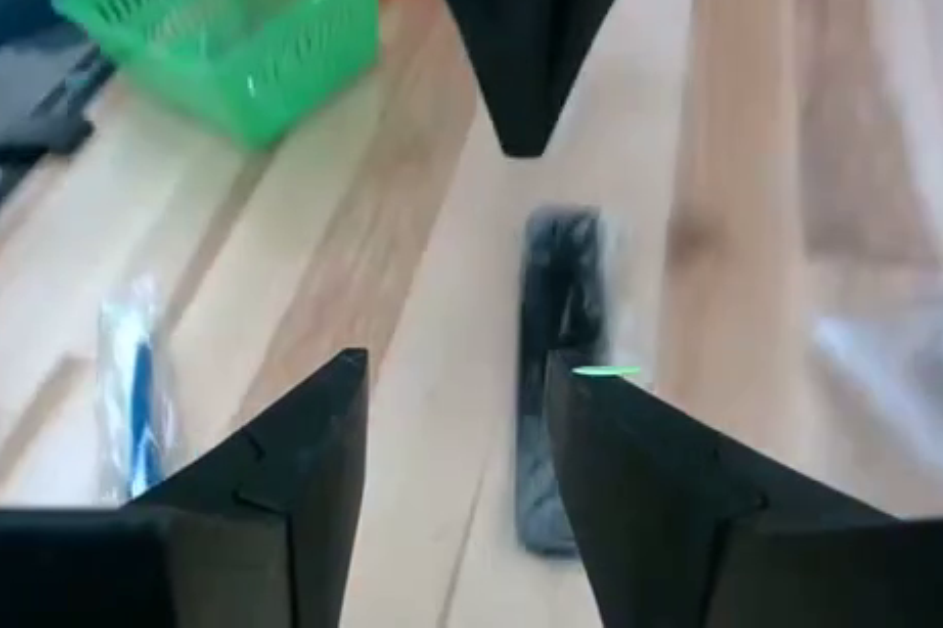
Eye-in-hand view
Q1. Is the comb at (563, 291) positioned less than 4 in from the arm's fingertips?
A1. no

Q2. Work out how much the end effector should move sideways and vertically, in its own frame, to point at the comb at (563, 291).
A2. right 1.9 in / down 1.5 in

